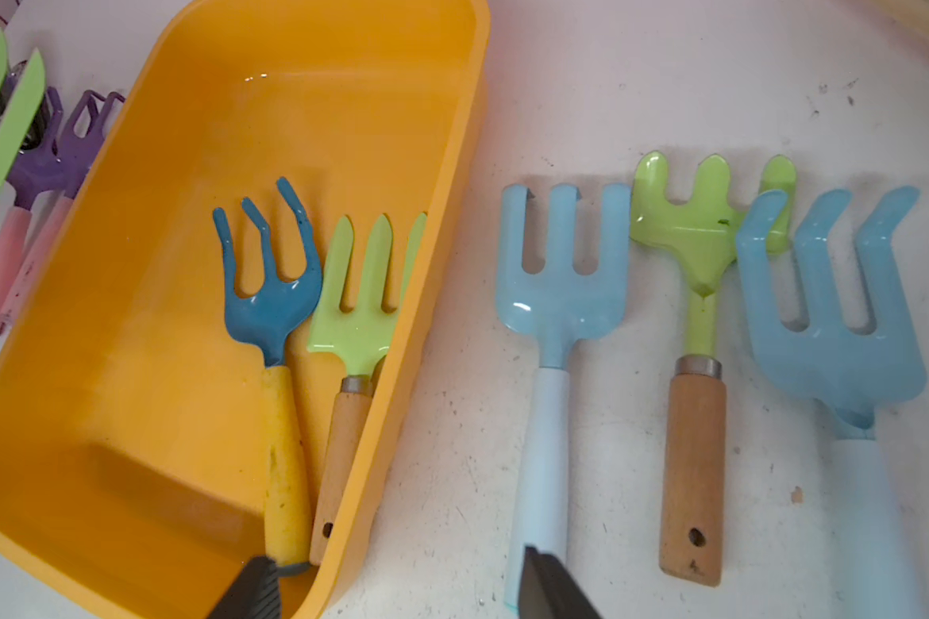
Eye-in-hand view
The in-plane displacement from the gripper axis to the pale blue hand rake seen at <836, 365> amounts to 19 cm right and 5 cm down.
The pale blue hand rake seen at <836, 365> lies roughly 23 cm from the fingertips.
